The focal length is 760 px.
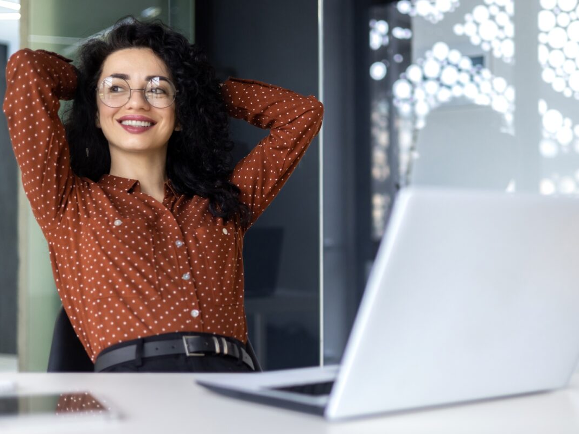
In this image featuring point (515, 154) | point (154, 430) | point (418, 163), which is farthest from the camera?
point (418, 163)

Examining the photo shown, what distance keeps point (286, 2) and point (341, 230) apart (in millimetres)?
1189

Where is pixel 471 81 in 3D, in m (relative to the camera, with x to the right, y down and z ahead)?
(0.81, -0.60, 3.35)

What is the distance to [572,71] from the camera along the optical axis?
112 inches

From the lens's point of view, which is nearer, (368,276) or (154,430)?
(154,430)

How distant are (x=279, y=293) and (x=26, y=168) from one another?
2.11 metres

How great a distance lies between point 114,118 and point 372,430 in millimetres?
1427

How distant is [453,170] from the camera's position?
11.0 ft

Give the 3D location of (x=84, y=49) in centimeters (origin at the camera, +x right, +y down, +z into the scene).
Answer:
(-59, -48, 216)

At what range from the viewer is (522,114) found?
9.83 feet

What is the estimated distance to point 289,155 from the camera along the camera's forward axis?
87.0 inches

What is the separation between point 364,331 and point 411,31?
3.28m

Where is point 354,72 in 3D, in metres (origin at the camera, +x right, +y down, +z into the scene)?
(0.34, -0.76, 3.98)

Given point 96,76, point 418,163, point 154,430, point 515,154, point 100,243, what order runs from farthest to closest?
point 418,163 → point 515,154 → point 96,76 → point 100,243 → point 154,430

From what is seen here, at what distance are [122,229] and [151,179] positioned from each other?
27 centimetres

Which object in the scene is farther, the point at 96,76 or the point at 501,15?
the point at 501,15

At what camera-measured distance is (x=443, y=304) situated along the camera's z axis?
0.78 meters

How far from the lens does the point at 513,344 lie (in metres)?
0.88

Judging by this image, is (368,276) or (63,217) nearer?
(63,217)

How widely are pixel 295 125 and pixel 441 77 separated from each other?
1.58m

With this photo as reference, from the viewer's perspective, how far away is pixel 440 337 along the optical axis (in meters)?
0.80

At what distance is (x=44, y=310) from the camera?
126 inches

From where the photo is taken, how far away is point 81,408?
81 centimetres
